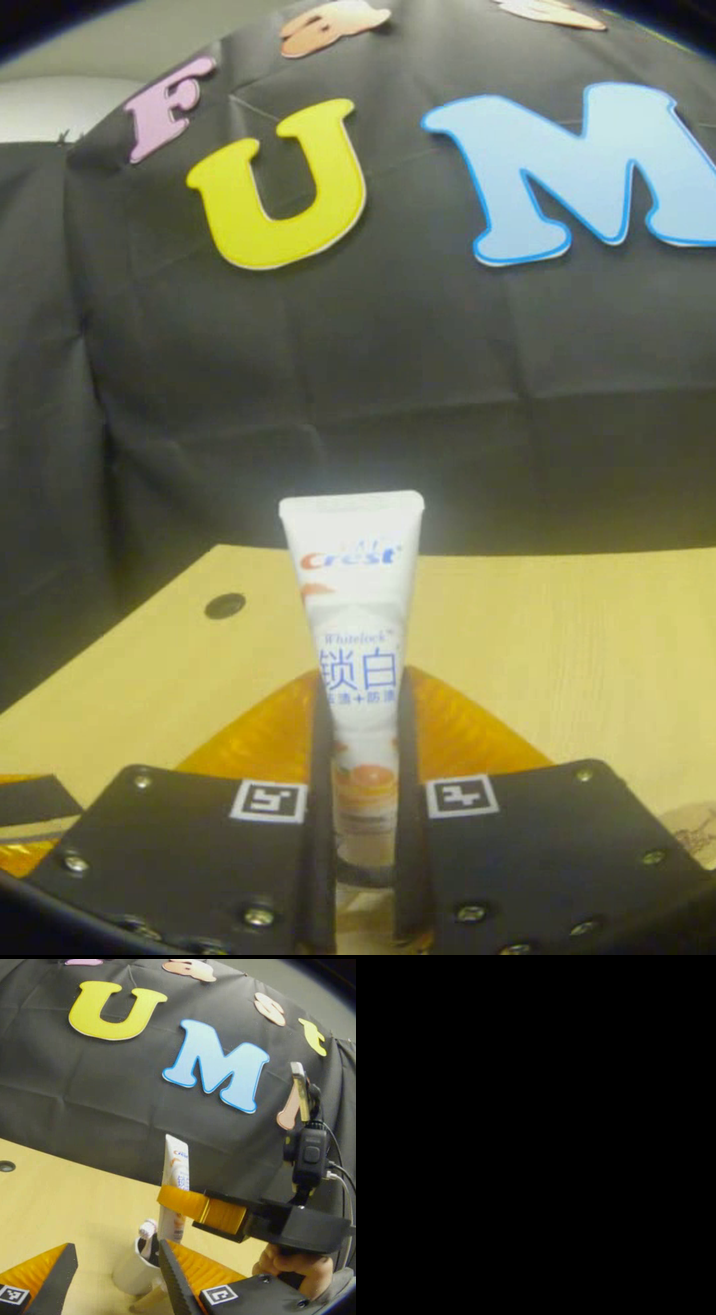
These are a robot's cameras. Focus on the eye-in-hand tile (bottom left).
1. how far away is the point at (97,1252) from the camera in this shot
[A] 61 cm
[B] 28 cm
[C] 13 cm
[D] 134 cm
[B]
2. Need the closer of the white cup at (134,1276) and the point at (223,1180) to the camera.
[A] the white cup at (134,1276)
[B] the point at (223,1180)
[A]
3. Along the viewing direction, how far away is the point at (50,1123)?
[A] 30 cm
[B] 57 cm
[B]
